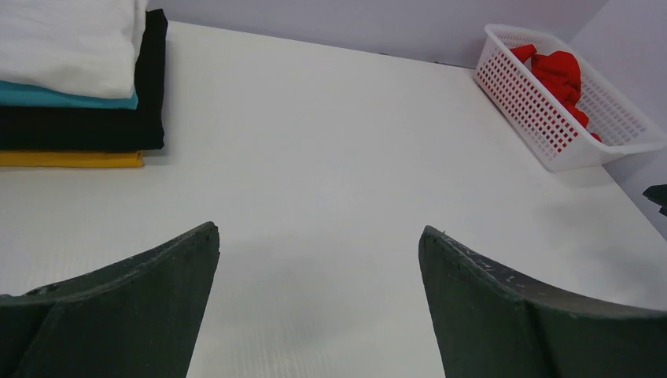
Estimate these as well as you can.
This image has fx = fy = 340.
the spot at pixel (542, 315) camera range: 6.2 centimeters
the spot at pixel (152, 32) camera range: 42.3 centimeters
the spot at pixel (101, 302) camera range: 7.3 centimeters
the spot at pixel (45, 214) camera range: 30.4 centimeters
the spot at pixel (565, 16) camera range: 74.2 centimeters
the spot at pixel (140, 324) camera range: 8.8 centimeters
